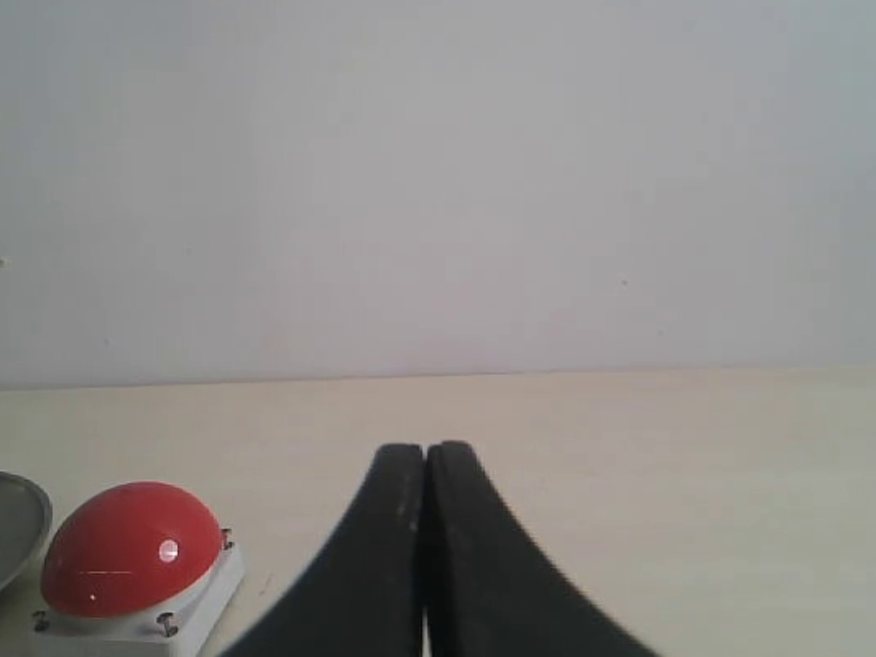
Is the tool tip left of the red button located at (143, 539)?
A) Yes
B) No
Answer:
B
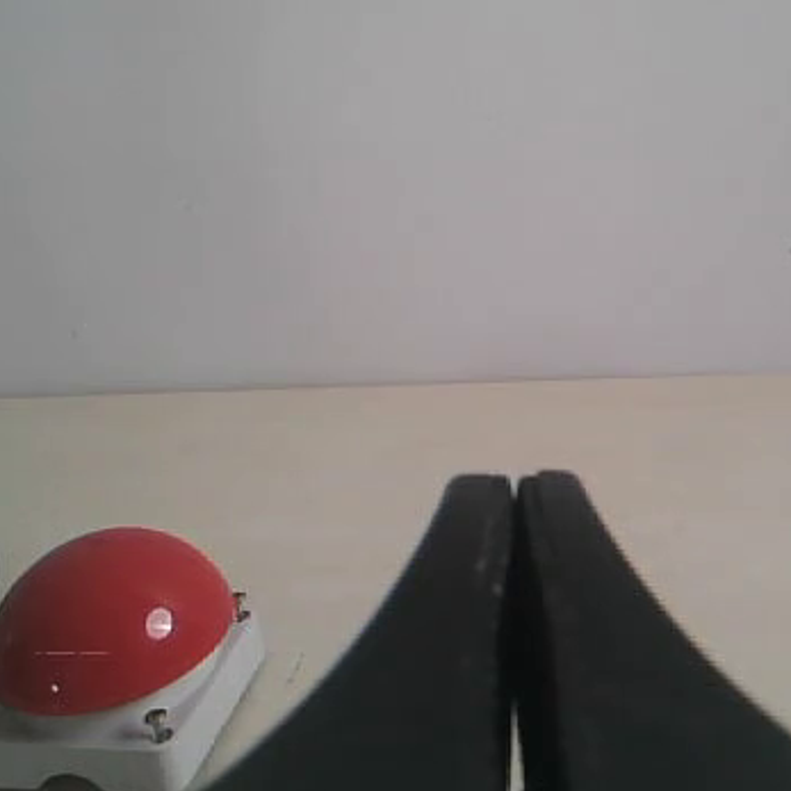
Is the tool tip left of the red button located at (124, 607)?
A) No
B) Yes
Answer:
A
